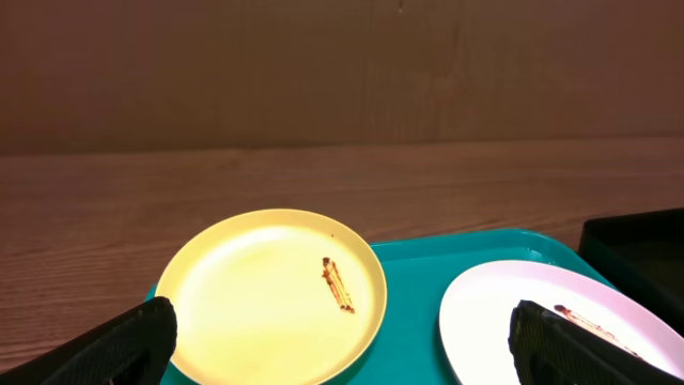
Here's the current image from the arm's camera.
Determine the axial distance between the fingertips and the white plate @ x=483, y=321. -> Around 5.7 inches
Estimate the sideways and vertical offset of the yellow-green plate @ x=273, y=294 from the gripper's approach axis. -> 2.4 inches to the left and 5.5 inches down
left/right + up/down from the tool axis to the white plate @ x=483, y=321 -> 4.7 inches to the right and 6.0 inches down
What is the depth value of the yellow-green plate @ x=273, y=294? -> Around 11.8 inches
